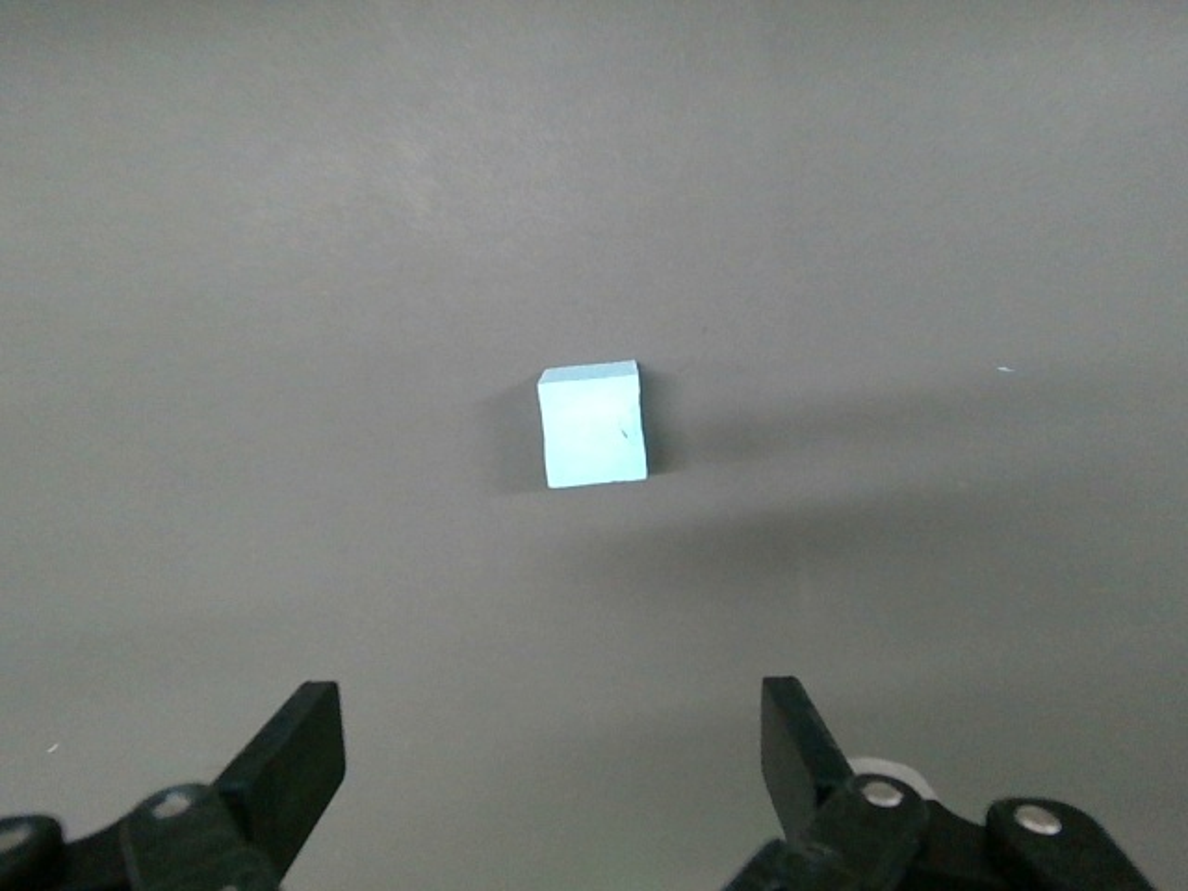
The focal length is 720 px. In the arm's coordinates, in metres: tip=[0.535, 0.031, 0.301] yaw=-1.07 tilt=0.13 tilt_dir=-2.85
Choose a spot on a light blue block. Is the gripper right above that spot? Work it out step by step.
Light blue block: at (591, 418)
Going straight down, the gripper lands at: (593, 466)
Gap right in the image ≈ -0.001 m
Gap up in the image ≈ 0.027 m
Image right, in the arm's axes = (cos(yaw), sin(yaw)) = (cos(-1.07), sin(-1.07)) = (0.480, -0.877)
Image up, in the arm's axes = (-sin(yaw), cos(yaw)) = (0.877, 0.480)
Move = gap right · image right + gap up · image up = -0.001 · (0.480, -0.877) + 0.027 · (0.877, 0.480) = (0.023, 0.014) m
Goal = tip + move = (0.535, 0.031) + (0.023, 0.014) = (0.558, 0.045) m
Distance to move = √(0.023² + 0.014²) = 0.027 m
Lined up (within 0.02 m)? 0.027 ≥ 0.02, so no
